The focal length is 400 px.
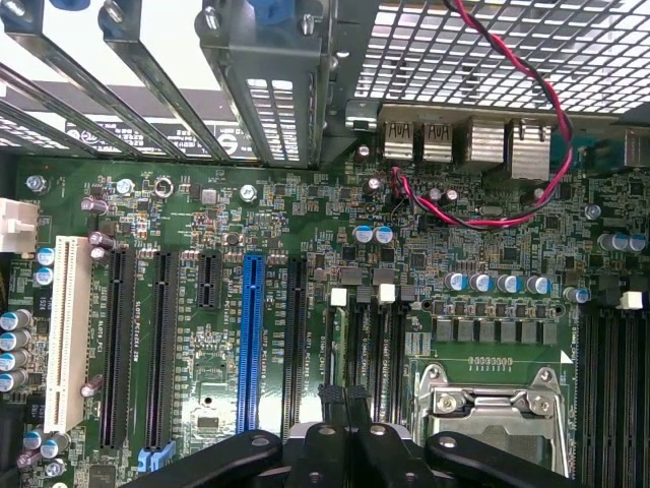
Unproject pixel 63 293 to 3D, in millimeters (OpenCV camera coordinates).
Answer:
(-116, 20, 176)

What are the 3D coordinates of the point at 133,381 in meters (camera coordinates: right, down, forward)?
(-0.090, 0.063, 0.188)

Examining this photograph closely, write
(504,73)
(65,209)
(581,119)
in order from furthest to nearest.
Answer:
(65,209)
(581,119)
(504,73)

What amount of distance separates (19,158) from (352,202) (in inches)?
6.34

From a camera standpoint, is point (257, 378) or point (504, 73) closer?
point (504, 73)

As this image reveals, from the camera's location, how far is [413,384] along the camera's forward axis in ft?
0.63

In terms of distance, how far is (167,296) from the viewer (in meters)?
0.19

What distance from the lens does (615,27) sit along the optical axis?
10.4cm

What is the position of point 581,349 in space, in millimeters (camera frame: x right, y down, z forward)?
(127, 50, 196)

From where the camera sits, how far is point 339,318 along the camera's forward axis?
191 millimetres

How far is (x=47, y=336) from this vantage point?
0.612ft

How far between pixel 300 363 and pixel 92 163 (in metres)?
0.14

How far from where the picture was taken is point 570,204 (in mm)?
200

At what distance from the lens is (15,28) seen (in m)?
0.09

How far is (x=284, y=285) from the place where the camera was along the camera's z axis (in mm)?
192

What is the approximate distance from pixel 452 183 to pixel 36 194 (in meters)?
0.20

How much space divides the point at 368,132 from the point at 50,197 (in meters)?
0.15

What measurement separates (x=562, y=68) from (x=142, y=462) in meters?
0.22

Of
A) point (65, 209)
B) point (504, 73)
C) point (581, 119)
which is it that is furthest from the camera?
point (65, 209)

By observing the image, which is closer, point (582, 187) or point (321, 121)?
point (321, 121)

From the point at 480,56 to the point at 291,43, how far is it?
68 mm

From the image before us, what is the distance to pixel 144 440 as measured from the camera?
187 millimetres

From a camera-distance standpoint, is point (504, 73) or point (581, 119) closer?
point (504, 73)
